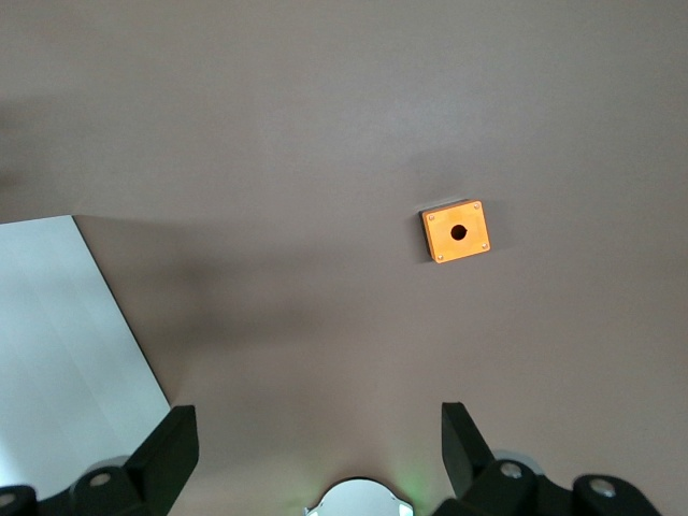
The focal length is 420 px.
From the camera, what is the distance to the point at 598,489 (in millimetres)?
94

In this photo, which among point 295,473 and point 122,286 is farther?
point 295,473

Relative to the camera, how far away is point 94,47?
1.902 feet

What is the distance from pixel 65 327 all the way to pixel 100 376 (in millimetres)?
82

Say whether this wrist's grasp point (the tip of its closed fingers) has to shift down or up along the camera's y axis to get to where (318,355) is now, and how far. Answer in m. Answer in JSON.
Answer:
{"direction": "down", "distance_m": 0.095}

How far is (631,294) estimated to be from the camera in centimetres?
65.2

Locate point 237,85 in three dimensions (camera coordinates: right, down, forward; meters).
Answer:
(-0.156, -0.249, 0.590)

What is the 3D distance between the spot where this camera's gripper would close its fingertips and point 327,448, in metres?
0.609

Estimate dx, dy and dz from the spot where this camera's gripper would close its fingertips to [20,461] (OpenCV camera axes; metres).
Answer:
(-0.310, 0.139, 0.243)

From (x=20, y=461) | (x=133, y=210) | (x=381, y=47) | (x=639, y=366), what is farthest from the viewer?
(x=639, y=366)

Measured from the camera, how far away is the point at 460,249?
0.580 metres

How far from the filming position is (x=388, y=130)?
0.603m

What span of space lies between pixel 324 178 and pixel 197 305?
11.13 inches

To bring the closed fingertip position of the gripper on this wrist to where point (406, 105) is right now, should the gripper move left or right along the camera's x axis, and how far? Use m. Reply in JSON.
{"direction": "right", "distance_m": 0.097}

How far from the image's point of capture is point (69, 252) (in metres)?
0.587

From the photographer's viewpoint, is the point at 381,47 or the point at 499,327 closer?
the point at 381,47

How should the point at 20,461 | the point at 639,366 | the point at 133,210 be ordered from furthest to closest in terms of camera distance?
the point at 639,366 > the point at 133,210 > the point at 20,461

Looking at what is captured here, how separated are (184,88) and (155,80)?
43mm

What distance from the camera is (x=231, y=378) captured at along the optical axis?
2.244 ft

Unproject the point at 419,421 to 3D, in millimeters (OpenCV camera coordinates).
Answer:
(123, 274, 700)

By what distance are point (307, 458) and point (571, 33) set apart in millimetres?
773

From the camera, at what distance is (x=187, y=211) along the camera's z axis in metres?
0.627

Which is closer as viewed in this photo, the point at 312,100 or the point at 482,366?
the point at 312,100

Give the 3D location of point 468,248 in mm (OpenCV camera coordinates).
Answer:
(169, -15, 579)

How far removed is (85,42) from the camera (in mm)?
578

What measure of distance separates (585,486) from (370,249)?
547 millimetres

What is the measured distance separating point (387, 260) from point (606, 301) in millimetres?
356
